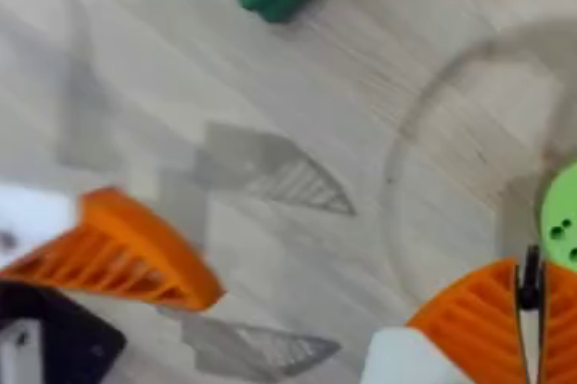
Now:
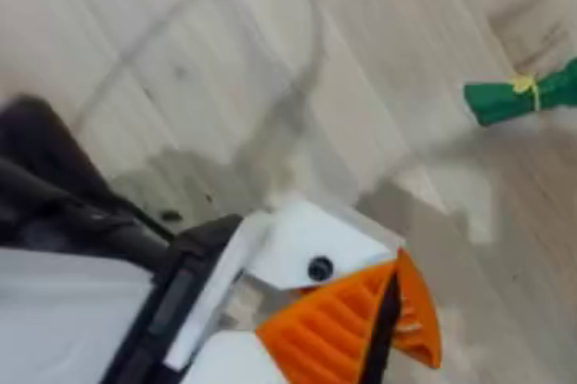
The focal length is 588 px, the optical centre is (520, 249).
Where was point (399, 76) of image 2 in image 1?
[170, 4]
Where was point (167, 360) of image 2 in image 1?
out of view
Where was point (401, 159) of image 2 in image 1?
[216, 97]
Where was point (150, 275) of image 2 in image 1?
out of view
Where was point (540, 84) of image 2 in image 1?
out of view
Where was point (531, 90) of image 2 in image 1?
out of view
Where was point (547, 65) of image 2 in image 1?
out of view
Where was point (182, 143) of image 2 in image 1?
[1, 162]
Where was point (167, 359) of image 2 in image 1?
out of view
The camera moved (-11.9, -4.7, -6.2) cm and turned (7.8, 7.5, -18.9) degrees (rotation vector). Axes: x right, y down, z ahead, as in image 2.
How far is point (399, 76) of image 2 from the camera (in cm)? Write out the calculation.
Same point in image 1: (170, 4)
Lens distortion: small
Without the rotation = (170, 4) rotated by (-7.8, -7.5, 18.9) degrees = (175, -35)
Shift in x = 175 - 399 = -224 px
Pixels from centre = 175 - 520 = -345 px
Depth = (focal length * move right - pixels from centre * move ahead) / shift = (588 * (-11.9) - (-345) * (-6.2)) / (-224) = (-6997.2 - 2139) / (-224) = -9136.2 / (-224) = 40.8 cm
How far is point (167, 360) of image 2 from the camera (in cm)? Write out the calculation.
Same point in image 1: out of view, so can't triangulate
Depth ≈ 23.7 cm
